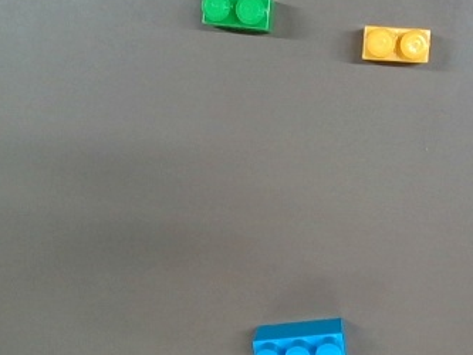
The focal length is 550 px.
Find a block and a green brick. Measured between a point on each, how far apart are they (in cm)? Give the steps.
Block: pixel (293, 344), depth ≈ 56.8 cm
Green brick: pixel (223, 7), depth ≈ 50.6 cm
Difference across the image ≈ 33.5 cm
Depth difference = 56.8 − 50.6 = 6.2 cm
Straight-line distance = √(difference across the image² + depth difference²) = √(33.5² + 6.2²) = 34.1 cm
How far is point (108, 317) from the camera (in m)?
0.611
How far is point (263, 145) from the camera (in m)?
0.574
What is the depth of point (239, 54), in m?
0.558
